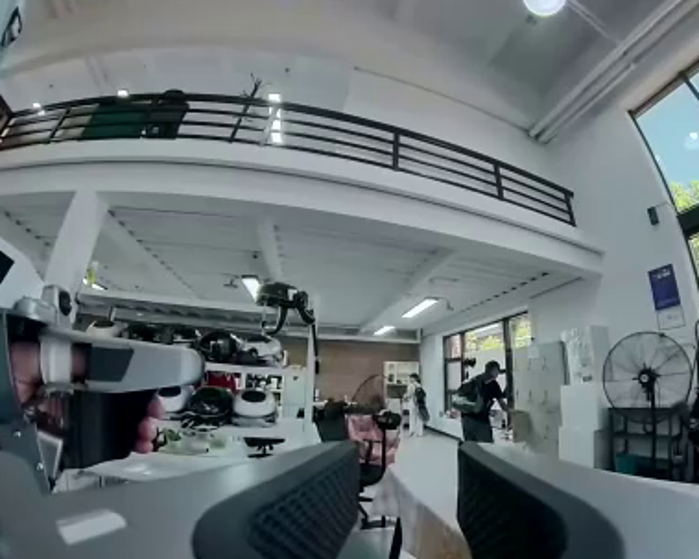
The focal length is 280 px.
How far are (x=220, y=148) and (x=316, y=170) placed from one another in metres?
0.787

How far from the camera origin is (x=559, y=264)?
2.559 m

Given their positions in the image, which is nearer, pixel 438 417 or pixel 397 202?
pixel 397 202

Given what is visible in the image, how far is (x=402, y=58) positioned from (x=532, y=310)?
13.964 ft

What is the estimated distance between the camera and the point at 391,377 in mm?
6464

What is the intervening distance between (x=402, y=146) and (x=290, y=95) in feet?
6.431

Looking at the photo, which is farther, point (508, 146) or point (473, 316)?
point (473, 316)

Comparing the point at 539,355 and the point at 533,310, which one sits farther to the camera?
the point at 533,310

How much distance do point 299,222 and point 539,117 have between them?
13.827 ft

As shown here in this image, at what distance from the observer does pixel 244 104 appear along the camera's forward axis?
8.657 ft

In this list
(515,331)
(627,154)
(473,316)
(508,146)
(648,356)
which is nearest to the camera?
(648,356)

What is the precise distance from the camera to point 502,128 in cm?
357.5

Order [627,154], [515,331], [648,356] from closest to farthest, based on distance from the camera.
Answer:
1. [648,356]
2. [627,154]
3. [515,331]

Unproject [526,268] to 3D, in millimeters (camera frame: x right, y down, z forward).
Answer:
(2473, -204, 3400)

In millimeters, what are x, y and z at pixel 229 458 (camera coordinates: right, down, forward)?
(-1138, 1546, 2168)

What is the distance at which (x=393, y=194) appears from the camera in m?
2.346

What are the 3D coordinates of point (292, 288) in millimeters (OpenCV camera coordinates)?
(-419, 64, 2055)

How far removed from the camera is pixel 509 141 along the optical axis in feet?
11.459

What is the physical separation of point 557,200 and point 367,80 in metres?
3.054

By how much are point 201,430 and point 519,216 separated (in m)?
3.265

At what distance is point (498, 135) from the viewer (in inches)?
136.91

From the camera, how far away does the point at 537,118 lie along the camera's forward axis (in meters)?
3.506

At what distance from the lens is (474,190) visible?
283.7 centimetres
